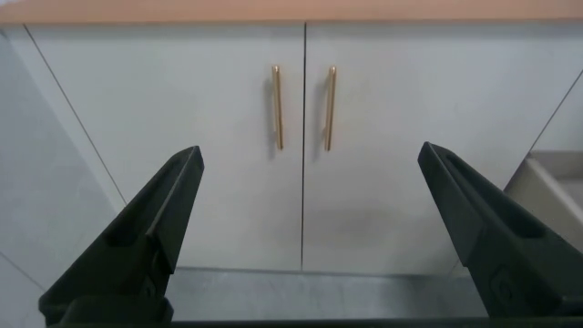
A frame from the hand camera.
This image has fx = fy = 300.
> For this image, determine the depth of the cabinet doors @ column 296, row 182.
59.2cm
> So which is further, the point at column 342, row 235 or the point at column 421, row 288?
the point at column 421, row 288
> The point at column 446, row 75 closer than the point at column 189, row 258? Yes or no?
yes
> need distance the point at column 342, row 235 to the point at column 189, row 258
42.6cm
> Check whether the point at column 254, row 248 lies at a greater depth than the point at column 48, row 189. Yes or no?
yes
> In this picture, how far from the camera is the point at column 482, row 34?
38.1cm
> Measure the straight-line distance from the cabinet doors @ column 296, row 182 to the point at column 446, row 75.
31.8cm
